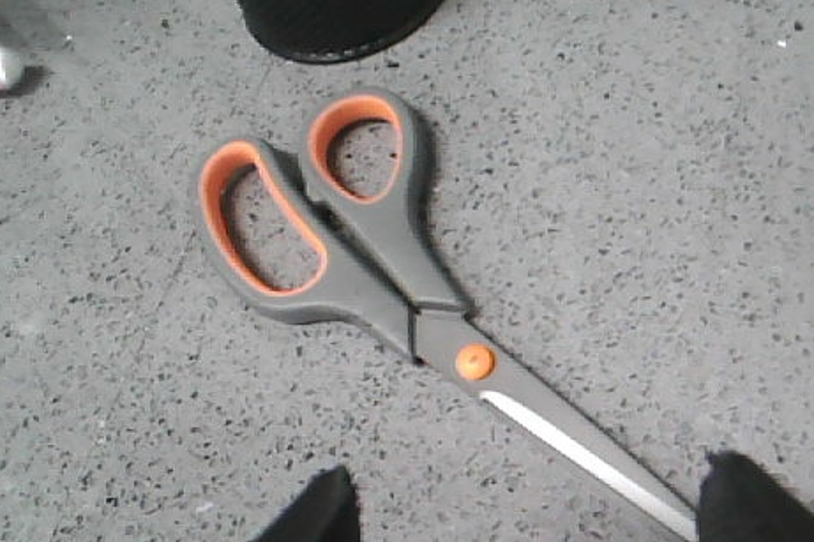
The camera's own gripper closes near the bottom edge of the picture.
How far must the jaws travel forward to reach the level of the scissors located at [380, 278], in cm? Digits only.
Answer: 14.0
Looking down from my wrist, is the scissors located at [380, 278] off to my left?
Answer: Yep.
